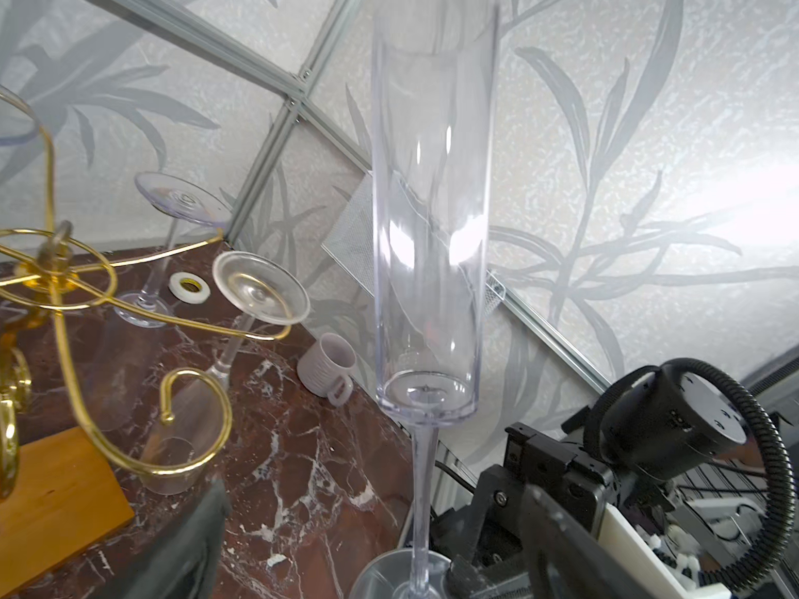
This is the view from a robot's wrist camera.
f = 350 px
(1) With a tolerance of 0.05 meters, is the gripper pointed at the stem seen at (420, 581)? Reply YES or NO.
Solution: NO
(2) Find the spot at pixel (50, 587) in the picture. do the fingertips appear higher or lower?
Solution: higher
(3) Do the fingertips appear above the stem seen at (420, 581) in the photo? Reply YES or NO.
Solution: YES
